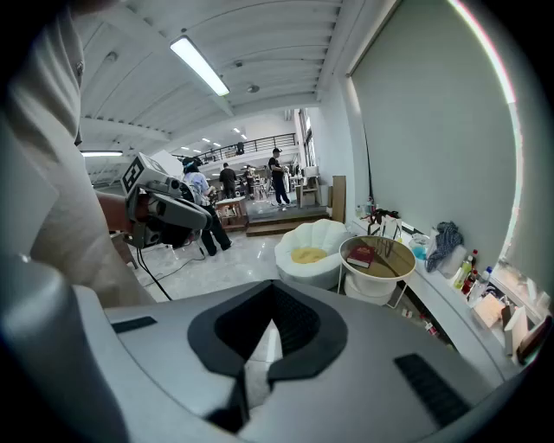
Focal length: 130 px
Input: So how far away from us is the spot at pixel (x=223, y=201) in this picture, in metres?
Output: 2.99 m
Input: What is the distance between the camera and the spot @ (x=363, y=254), in metres?
Output: 0.82 m
Input: So how far is the spot @ (x=363, y=254) from the spot at pixel (x=316, y=235), in metres?
Output: 0.81 m
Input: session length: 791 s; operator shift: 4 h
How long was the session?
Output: The session lasted 791 s.
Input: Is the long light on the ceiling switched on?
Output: Yes, it's on.
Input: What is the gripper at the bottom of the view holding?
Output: Nothing that can be seen.
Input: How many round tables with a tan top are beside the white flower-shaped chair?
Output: There is one round table beside it.
Input: Estimate the distance between the camera and the spot at pixel (x=285, y=100). In metres, please.
Output: 2.38 m
